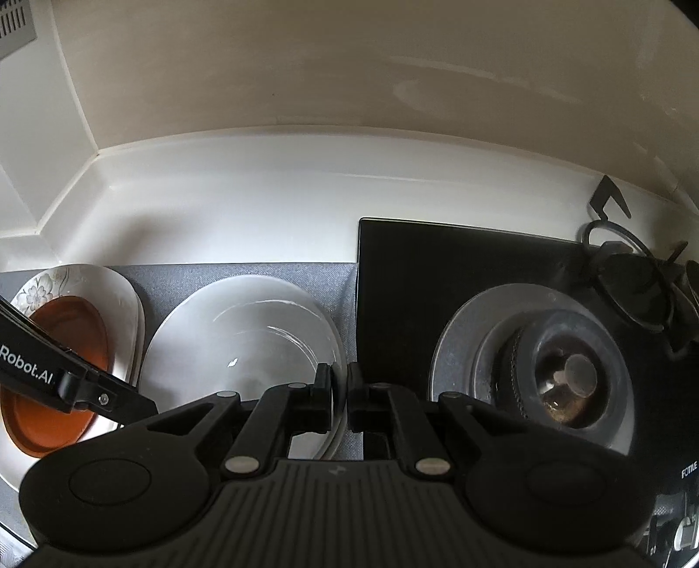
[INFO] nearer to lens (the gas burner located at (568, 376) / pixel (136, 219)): The gas burner located at (568, 376)
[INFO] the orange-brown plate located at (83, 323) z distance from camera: 22 centimetres
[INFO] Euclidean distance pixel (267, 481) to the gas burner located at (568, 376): 21 centimetres
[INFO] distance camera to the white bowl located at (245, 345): 18 centimetres
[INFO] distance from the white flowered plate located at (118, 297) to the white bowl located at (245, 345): 13 centimetres
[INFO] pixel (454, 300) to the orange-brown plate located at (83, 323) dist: 32 centimetres
